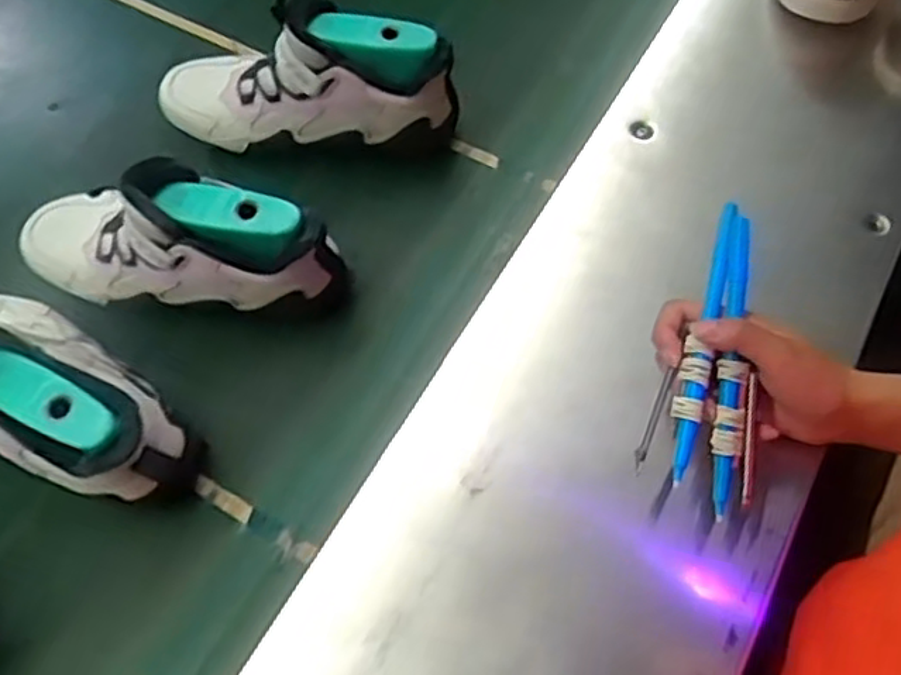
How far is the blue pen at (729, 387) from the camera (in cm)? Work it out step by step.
Opposite edges: (742, 216), (721, 522)
Real size parallel to the image plane ≈ 17.6 cm
Size in pixels = √((742 - 721)² + (522 - 216)²) = 307 px
Focal length ≈ 800 px
Depth = focal length · real size / size in pixels = 800 · 17.6 / 307 = 45.9 cm
